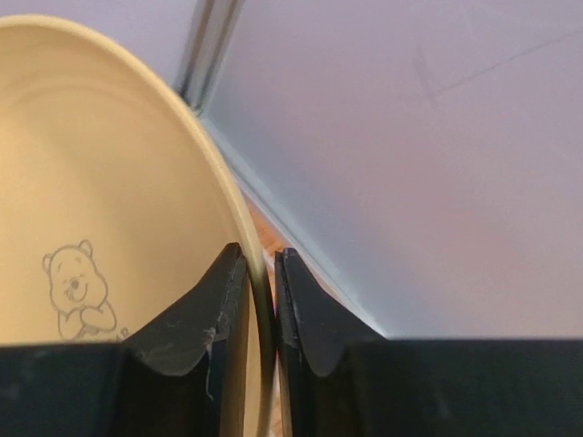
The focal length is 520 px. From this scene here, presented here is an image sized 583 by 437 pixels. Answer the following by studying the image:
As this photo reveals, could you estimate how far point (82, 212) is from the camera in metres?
0.194

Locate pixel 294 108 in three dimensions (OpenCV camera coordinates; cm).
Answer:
(0.3, -10.4, 48.9)

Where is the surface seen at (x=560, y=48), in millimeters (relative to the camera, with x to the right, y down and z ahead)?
(166, -105, 322)

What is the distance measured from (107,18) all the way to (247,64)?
144 millimetres

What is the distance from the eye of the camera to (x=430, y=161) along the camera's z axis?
416 millimetres

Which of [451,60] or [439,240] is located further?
[439,240]

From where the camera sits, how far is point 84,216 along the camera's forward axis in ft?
0.637

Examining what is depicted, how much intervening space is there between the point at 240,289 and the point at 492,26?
301 mm

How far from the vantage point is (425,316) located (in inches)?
19.08

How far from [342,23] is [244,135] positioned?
7.16 inches

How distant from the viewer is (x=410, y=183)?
43.7cm

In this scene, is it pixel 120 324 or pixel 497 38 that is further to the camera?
pixel 497 38

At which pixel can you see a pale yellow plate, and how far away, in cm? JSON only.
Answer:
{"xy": [34, 190], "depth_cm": 19.9}

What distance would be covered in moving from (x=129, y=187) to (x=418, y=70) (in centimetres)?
27.5

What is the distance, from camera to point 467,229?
42.0cm

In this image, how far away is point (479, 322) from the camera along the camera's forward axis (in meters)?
0.450

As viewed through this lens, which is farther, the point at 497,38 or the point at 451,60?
the point at 451,60

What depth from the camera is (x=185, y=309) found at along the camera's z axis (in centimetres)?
9.8
